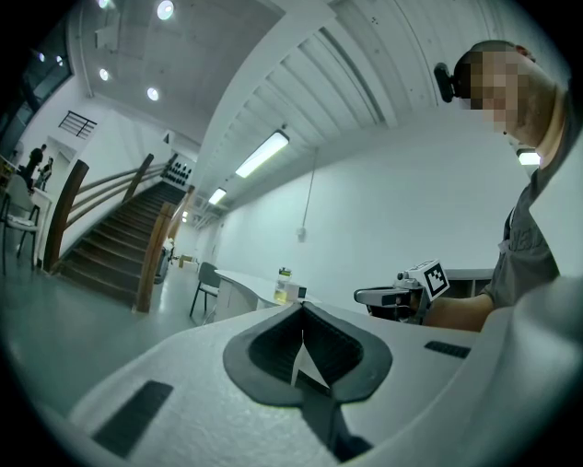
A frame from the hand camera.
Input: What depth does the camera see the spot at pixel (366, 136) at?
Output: The camera is 1.25 m from the spot at pixel (366, 136).
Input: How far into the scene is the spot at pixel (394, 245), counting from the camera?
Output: Roughly 0.80 m.
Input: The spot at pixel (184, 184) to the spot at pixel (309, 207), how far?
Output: I'd say 7.91 m.
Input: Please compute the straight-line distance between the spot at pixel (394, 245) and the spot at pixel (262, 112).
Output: They're about 2.03 m apart.
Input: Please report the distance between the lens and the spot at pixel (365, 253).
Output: About 0.93 m.
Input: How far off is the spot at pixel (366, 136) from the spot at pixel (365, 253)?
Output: Somewhere around 1.30 m.
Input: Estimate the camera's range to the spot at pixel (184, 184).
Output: It's about 6.23 m away.
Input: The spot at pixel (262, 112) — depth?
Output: Its depth is about 1.43 m.
